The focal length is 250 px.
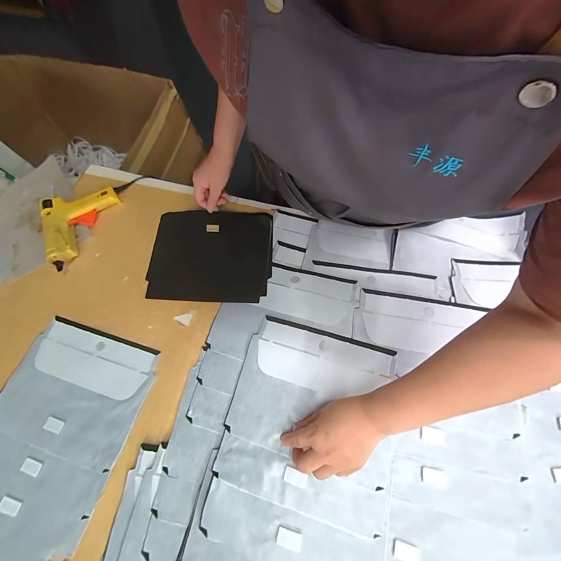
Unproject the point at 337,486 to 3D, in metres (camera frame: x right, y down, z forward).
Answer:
(0.082, 0.299, 0.357)

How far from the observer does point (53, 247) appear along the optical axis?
49.5 centimetres

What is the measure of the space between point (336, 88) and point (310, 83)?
0.079 ft

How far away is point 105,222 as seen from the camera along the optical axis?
1.842 ft

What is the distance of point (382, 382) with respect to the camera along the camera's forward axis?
39.6cm

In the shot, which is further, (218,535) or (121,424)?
(121,424)

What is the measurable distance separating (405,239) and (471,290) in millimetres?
148

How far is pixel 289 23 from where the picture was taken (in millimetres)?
176

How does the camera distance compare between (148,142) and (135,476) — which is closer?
(135,476)

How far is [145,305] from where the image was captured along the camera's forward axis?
0.502m

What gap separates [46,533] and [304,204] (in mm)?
657

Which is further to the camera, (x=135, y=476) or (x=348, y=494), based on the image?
(x=135, y=476)

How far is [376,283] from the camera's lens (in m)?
0.465

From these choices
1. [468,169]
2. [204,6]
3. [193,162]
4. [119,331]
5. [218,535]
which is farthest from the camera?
[193,162]

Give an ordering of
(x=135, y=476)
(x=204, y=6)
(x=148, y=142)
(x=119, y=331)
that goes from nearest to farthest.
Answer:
(x=204, y=6) < (x=135, y=476) < (x=119, y=331) < (x=148, y=142)

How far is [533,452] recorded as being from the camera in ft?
1.175

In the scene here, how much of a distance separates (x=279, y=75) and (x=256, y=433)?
1.517 ft

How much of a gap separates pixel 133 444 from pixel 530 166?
59.6 centimetres

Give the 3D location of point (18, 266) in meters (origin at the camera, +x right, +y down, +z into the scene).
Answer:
(-0.557, -0.029, 0.524)

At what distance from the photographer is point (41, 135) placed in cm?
109.2

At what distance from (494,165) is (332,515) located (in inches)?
17.73

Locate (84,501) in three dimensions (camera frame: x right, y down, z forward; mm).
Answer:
(-309, 349, 389)

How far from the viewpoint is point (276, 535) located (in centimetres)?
34.0
